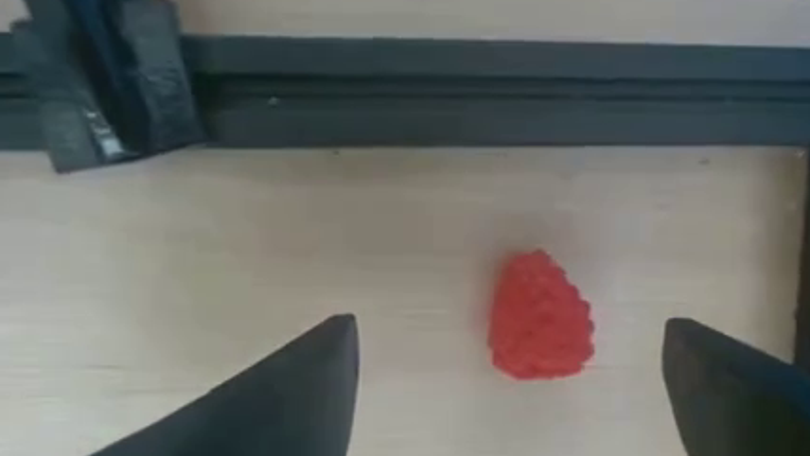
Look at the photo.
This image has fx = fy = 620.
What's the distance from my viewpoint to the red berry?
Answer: The red berry lies at roughly 134mm from the camera.
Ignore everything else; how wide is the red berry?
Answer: The physical width of the red berry comes out to 23mm.
